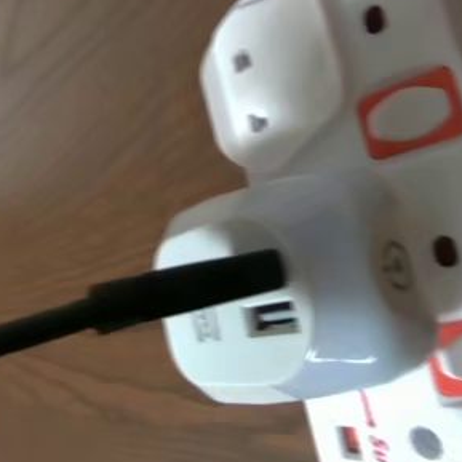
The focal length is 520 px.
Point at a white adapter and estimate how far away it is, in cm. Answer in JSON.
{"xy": [320, 338], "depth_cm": 9.7}
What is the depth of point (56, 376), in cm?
35.2
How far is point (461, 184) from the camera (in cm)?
11.0
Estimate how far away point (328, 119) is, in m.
0.127
